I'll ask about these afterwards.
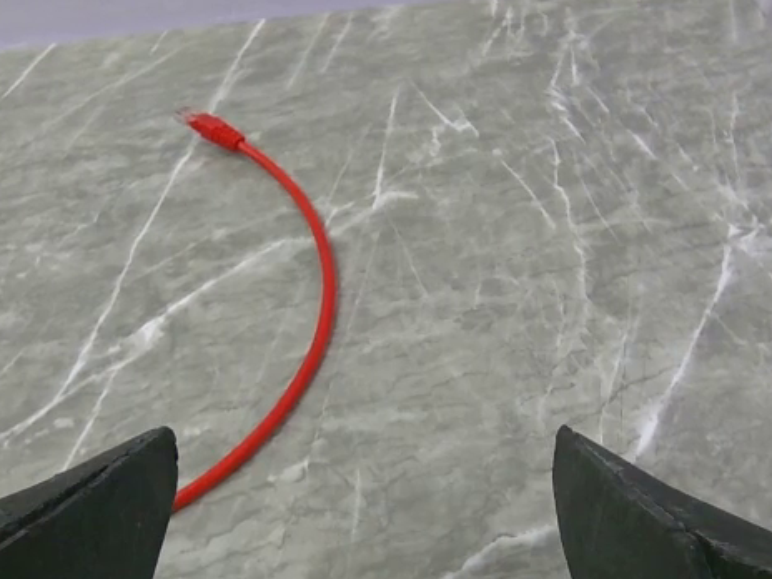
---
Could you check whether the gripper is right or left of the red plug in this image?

right

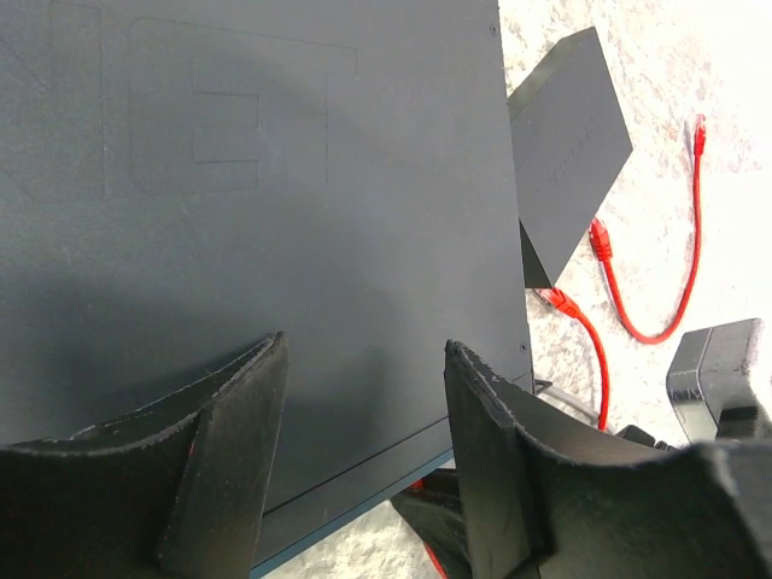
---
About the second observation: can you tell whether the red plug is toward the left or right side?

right

